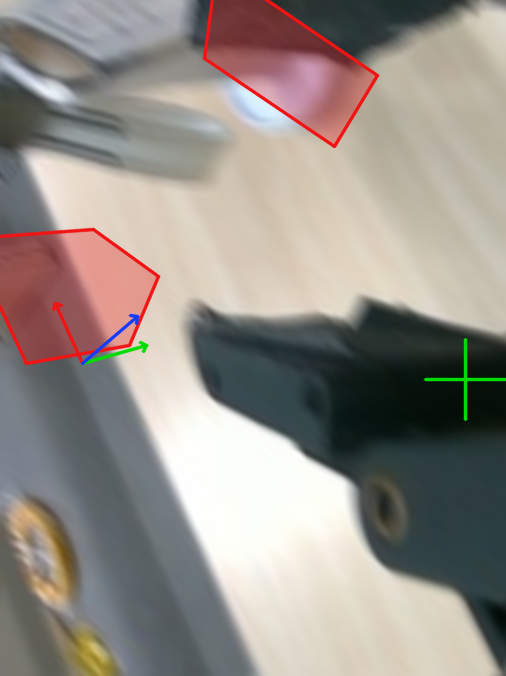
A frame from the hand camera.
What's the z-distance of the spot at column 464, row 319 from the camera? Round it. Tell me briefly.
Approximately 10 inches.
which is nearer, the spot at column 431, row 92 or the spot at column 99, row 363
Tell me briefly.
It's the spot at column 431, row 92.
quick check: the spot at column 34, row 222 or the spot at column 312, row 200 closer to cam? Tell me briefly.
Closer: the spot at column 312, row 200
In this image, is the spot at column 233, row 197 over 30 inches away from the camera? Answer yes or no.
no
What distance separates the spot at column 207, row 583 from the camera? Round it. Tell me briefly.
About 64 inches.
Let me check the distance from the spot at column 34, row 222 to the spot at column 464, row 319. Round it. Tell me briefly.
Roughly 64 inches.
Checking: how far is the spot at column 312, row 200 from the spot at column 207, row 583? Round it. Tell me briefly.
It comes to 56 inches.
